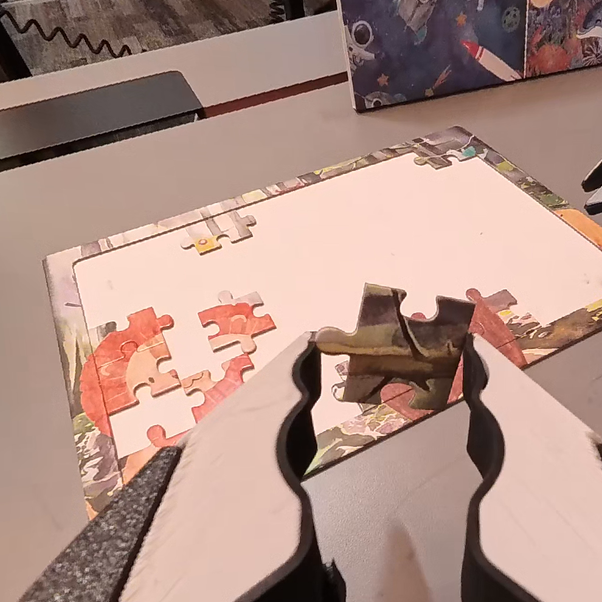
Query: Work out how far the point at column 487, row 540 is from the camera's viewpoint. Give it in cm. Number only.
Result: 6.4
Query: Depth reading at the point at column 149, row 374? Give it in cm. Number only.
Result: 25.8
Query: depth from camera for the point at column 42, row 596
Give it in cm. Number only.
Result: 6.8
Query: How far back from the lens is the point at column 419, row 148? Give it in cm. Number only.
Result: 37.2
Query: How far off is the point at column 308, row 122 from whoever took this picture? Give it in cm. Number only.
Result: 43.0
Query: If I'm looking through this camera, how far away is the point at column 333, row 359? Give it in cm. Number only.
Result: 24.2
